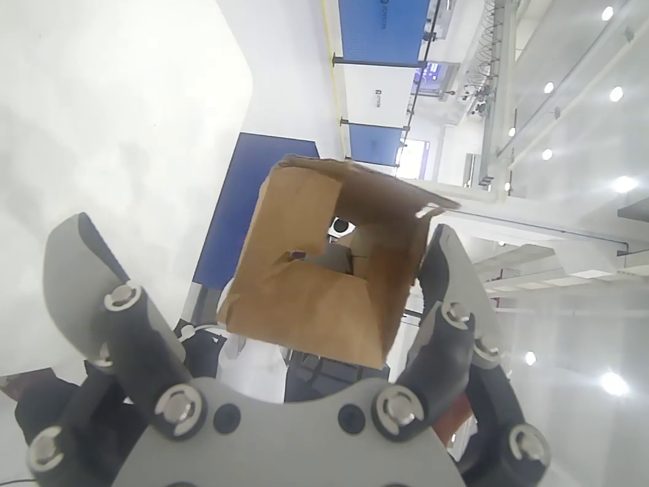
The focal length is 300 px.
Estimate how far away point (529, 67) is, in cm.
503.6
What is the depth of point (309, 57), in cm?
302.5
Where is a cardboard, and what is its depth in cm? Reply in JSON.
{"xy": [297, 304], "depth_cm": 13.0}
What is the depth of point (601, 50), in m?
3.571
